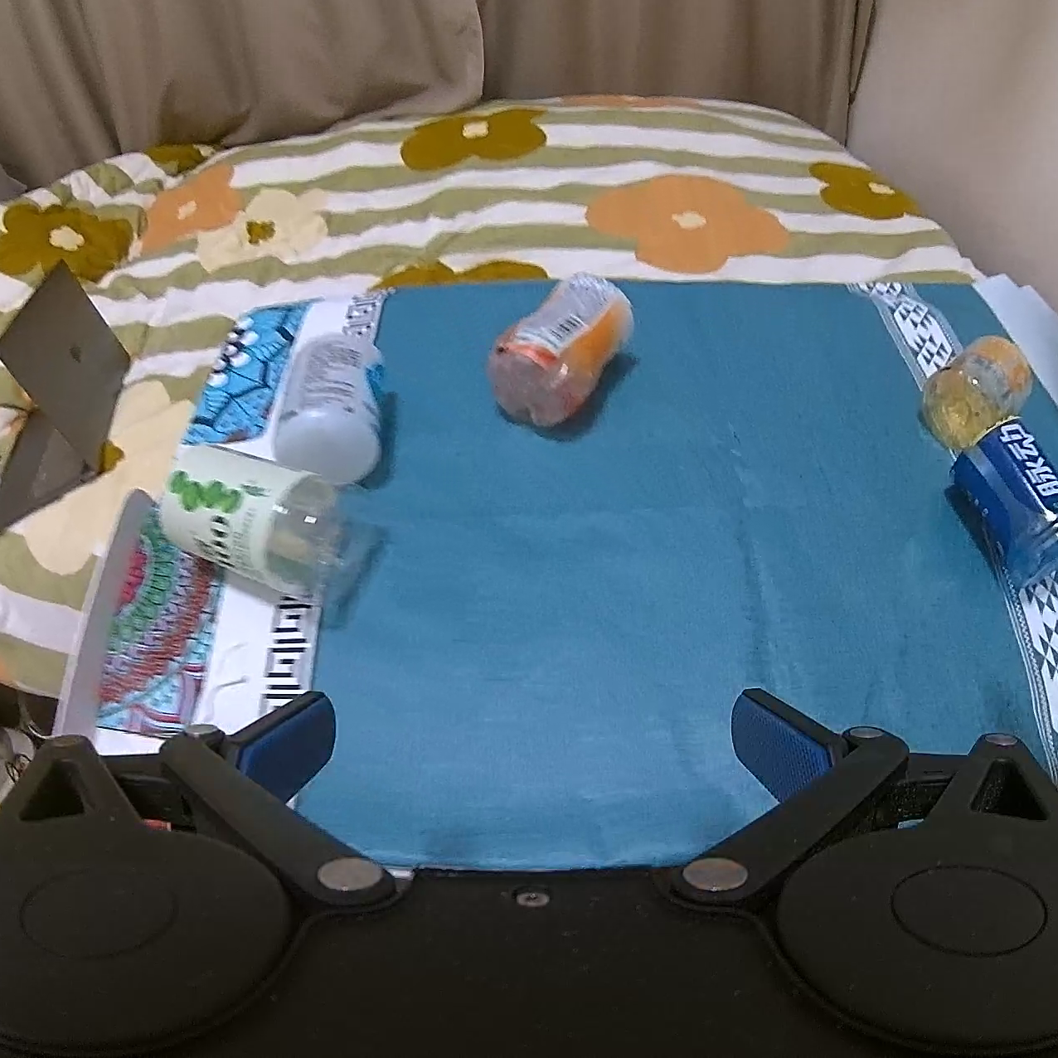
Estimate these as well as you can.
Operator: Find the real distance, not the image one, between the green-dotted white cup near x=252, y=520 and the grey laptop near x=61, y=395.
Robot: 52.6 centimetres
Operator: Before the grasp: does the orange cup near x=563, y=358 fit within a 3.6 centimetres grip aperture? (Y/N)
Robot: N
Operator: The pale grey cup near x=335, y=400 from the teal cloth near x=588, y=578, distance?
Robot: 15.9 centimetres
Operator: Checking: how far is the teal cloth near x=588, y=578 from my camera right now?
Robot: 30.7 centimetres
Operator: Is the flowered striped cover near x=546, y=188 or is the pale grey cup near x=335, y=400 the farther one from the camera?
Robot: the flowered striped cover
